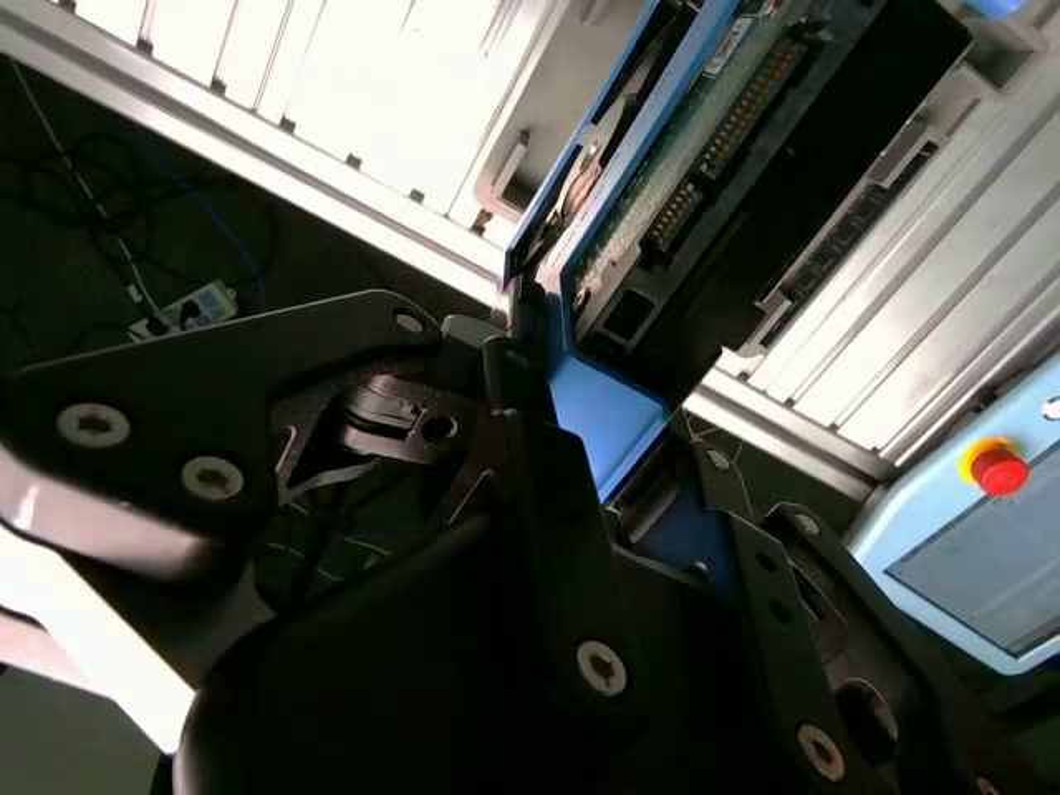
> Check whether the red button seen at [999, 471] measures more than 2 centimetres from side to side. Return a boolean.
true
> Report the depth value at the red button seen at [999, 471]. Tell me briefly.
In camera coordinates, the red button seen at [999, 471] has a depth of 15.9 inches.
